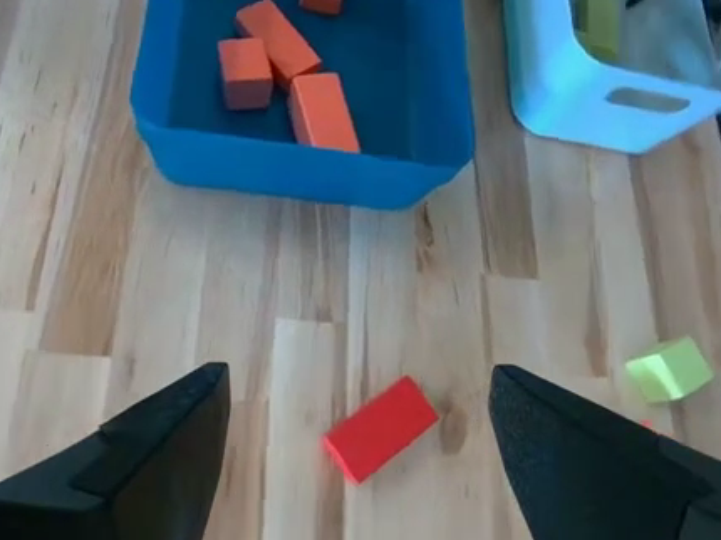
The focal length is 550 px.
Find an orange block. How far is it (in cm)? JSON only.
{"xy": [262, 22], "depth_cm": 36.1}
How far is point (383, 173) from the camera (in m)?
0.30
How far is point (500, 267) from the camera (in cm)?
36.2
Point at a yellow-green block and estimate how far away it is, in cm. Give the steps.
Position in the image: (669, 373)
Endpoints: (658, 348), (683, 397)
Size in the image = sqrt((683 - 658)**2 + (397 - 348)**2) = 55 px
Actual size ~ 3.3 cm
Distance from the camera = focal length * actual size / size in the image = 550 * 3.3 / 55 = 33.0 cm
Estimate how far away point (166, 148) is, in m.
0.29
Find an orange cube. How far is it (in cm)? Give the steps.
Position in the image: (243, 57)
Endpoints: (242, 39), (250, 107)
Size in the image = sqrt((250 - 242)**2 + (107 - 39)**2) = 68 px
Actual size ~ 4.1 cm
Distance from the camera = focal length * actual size / size in the image = 550 * 4.1 / 68 = 33.2 cm
